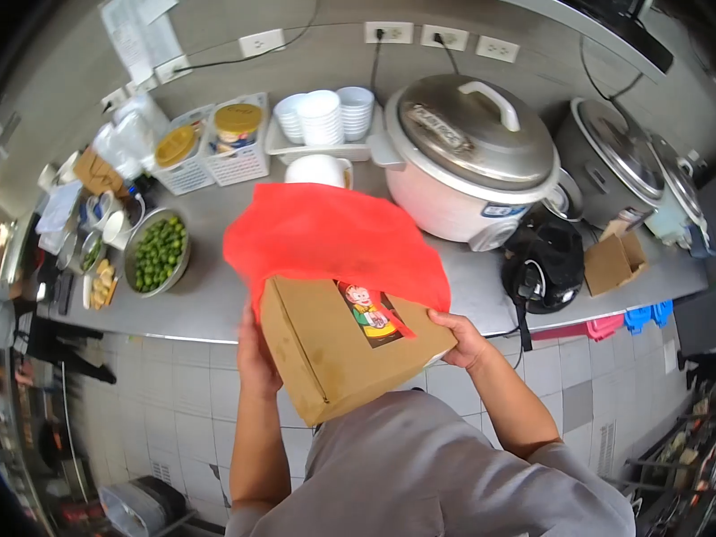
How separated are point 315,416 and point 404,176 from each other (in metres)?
0.45

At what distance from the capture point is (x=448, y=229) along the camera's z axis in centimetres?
58.1

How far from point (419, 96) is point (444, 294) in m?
0.39

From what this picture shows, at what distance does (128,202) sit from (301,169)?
2.343ft

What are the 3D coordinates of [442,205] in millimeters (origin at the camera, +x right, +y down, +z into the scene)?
(162, -122, 509)

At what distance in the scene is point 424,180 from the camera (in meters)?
0.47

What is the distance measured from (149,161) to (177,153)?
0.526 ft

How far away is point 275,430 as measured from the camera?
0.36 meters

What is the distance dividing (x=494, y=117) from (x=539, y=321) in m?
0.51

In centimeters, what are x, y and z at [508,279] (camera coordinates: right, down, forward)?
(36.2, 2.5, 59.6)

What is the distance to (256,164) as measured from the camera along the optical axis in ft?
2.24

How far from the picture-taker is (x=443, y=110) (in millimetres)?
423

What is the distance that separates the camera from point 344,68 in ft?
2.17

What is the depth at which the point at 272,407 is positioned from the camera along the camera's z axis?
362mm

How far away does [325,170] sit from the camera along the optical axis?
648mm

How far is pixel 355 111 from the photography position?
64.5 centimetres

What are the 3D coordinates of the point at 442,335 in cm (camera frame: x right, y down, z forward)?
(13.1, 10.5, 41.0)

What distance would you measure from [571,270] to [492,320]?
250 mm
